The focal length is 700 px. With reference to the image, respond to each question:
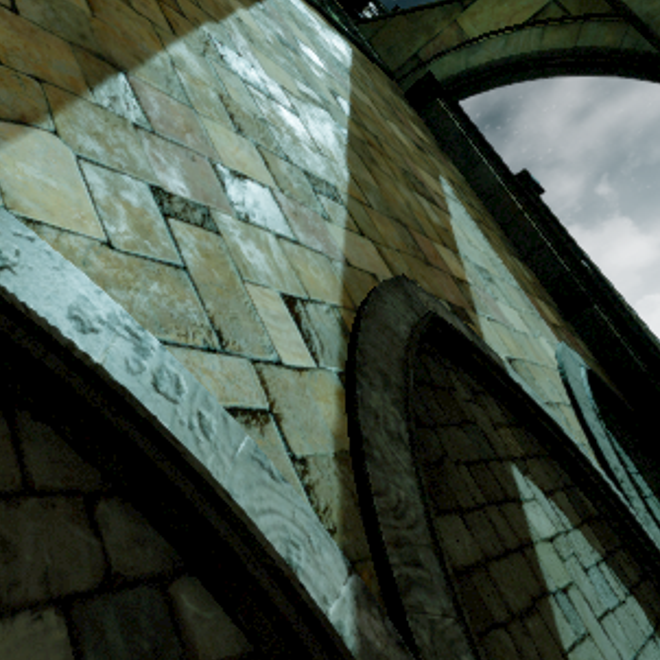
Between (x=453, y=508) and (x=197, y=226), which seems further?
(x=453, y=508)

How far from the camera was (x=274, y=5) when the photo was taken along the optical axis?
24.1ft

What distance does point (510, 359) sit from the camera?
583cm

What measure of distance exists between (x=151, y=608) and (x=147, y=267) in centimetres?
113

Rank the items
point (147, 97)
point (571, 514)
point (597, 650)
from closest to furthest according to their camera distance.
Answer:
1. point (147, 97)
2. point (597, 650)
3. point (571, 514)

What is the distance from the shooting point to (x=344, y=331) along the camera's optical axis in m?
3.37

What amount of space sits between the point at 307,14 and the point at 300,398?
24.7 feet

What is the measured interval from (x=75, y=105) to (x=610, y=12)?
9.89 meters

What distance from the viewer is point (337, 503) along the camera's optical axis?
2.39 metres

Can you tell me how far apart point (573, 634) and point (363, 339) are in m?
1.69

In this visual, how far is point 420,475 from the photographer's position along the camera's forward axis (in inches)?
112

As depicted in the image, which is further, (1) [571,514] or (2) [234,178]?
(1) [571,514]

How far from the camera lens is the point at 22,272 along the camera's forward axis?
165 centimetres

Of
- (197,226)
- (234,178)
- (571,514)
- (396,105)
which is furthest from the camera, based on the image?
(396,105)

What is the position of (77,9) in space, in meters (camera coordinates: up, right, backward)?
(1.51, -1.19, -3.09)

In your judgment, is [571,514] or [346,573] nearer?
[346,573]

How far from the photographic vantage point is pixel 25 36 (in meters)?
2.53

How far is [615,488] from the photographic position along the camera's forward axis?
222 inches

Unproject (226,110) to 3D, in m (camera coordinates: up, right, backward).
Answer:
(1.27, -0.61, -3.95)

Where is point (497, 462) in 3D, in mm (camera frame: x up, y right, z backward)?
(-739, 899, -4206)

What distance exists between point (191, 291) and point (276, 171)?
69.9 inches

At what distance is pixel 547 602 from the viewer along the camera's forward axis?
3540 mm

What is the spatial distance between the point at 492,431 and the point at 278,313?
209cm
